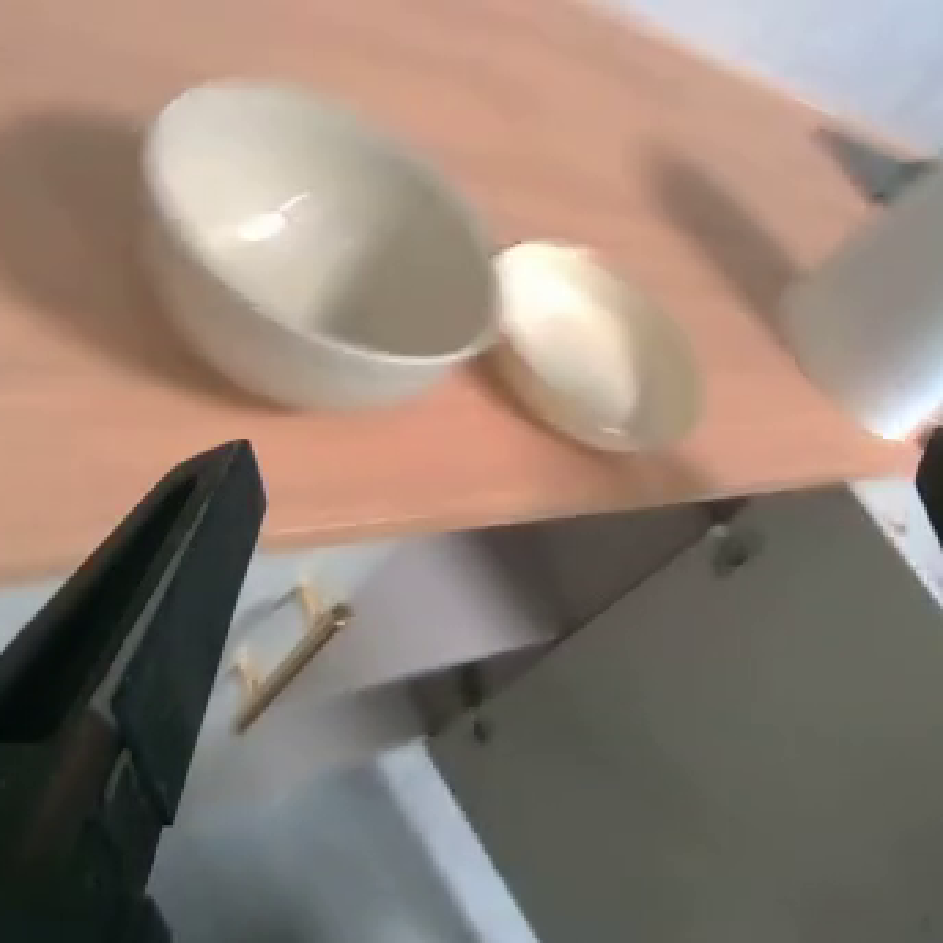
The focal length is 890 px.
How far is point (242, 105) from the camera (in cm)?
34.1
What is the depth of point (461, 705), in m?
1.015
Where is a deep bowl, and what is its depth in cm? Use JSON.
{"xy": [313, 234], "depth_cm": 39.7}
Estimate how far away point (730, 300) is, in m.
0.694
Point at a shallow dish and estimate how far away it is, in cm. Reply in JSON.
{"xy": [596, 346], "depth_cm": 53.1}
